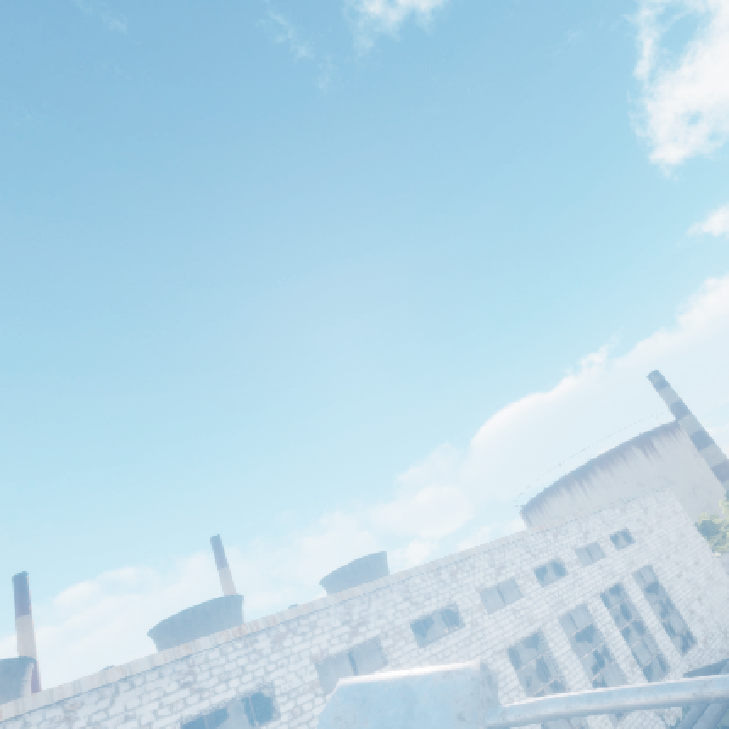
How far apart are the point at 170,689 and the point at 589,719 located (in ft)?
60.1

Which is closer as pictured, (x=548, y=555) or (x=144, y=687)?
(x=144, y=687)

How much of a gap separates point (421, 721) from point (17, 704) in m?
16.4

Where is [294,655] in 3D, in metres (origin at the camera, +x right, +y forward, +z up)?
(-2.18, 18.52, -9.79)

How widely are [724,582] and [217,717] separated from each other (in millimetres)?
35964

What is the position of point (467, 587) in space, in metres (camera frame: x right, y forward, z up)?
(4.85, 24.26, -10.24)

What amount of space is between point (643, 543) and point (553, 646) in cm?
1419

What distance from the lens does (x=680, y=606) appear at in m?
32.5

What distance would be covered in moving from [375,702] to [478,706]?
49 centimetres

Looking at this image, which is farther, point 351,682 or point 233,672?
point 233,672

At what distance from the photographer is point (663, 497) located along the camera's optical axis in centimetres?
4058

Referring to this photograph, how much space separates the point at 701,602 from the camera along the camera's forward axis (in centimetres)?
3409

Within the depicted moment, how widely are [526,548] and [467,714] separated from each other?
2866 centimetres

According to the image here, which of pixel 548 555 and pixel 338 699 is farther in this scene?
pixel 548 555

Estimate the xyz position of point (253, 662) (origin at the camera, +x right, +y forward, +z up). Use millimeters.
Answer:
(-3356, 17768, -9521)

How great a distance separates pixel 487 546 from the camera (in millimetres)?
26194

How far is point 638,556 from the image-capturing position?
109 ft

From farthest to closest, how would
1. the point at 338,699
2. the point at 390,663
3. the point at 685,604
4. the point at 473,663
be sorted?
the point at 685,604, the point at 390,663, the point at 338,699, the point at 473,663

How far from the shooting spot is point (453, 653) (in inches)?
855

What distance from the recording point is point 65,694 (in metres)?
14.8

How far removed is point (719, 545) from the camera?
56809 mm

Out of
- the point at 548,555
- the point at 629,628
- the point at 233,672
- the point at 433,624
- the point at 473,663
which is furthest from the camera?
the point at 433,624

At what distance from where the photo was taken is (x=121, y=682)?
51.7ft
